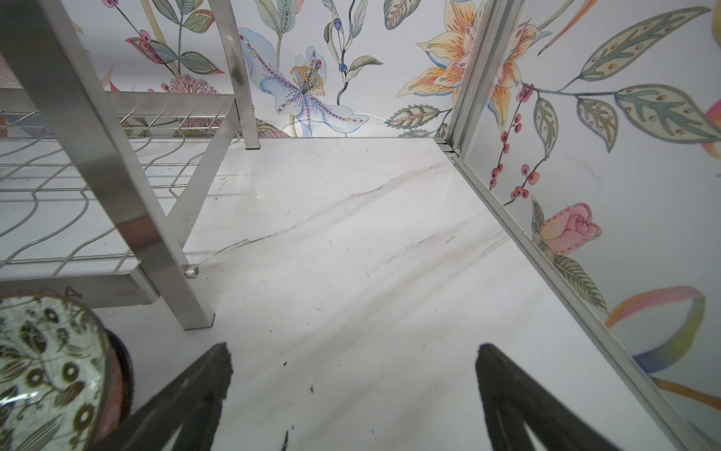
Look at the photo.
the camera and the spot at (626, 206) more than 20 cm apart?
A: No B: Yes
B

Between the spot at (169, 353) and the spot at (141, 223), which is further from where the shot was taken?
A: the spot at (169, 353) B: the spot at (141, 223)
A

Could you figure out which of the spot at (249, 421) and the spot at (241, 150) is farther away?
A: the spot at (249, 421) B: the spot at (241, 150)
B

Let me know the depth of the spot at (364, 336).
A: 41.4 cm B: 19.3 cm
B

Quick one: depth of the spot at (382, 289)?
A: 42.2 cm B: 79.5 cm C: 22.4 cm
C

